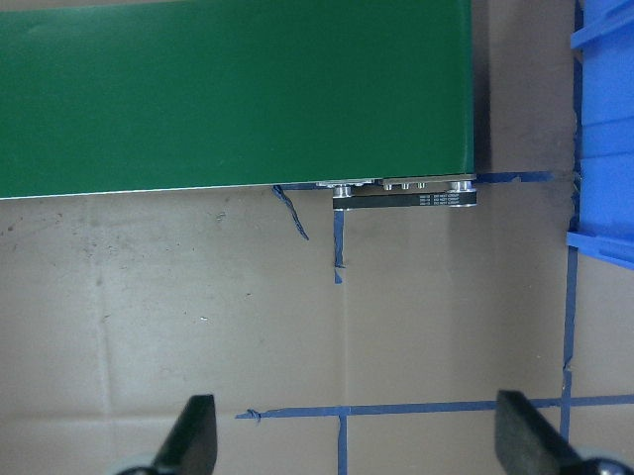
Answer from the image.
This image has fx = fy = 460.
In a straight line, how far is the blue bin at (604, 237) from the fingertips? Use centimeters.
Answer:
34.2 cm
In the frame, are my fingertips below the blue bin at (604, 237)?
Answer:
yes
